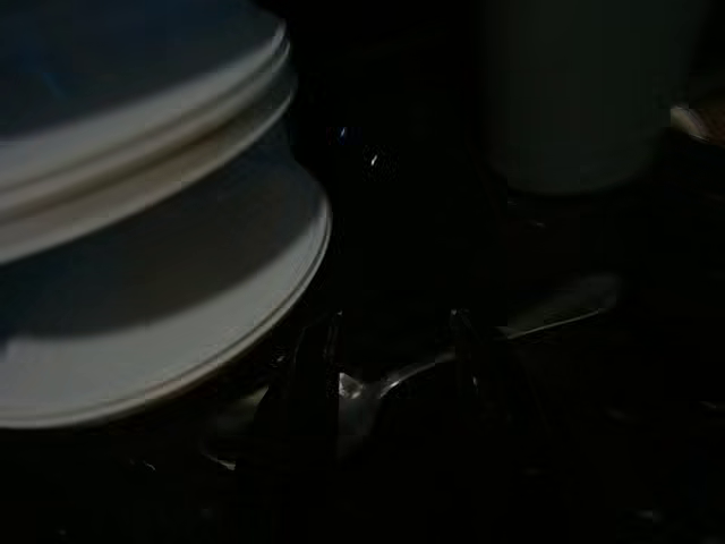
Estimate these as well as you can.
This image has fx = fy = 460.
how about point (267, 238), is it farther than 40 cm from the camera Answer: No.
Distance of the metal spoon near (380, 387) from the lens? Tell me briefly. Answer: About 17.6 cm.
